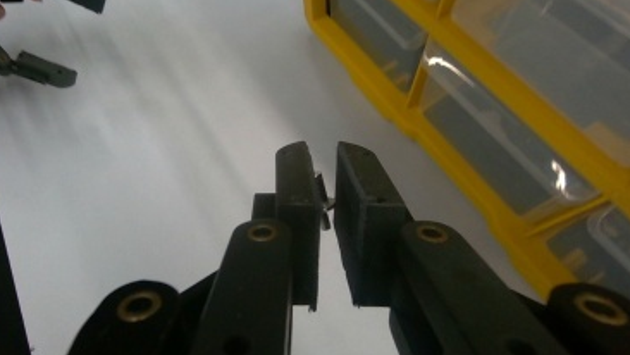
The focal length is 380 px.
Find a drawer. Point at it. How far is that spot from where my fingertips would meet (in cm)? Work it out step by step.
Where the fingertips would meet: pixel (316, 180), depth ≈ 11.2 cm
Drawer: pixel (524, 155), depth ≈ 19.8 cm
Ahead = object depth - fingertip depth = 19.8 - 11.2 = 8.6 cm
Right of the fingertips ≈ 11.8 cm
Down from the fingertips ≈ -0.8 cm
Distance = √(ahead² + right² + down²) = √(8.6² + 11.8² + (-0.8)²) = 14.6 cm
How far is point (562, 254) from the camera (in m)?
0.23
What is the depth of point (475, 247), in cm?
27.0
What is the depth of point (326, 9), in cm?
33.8
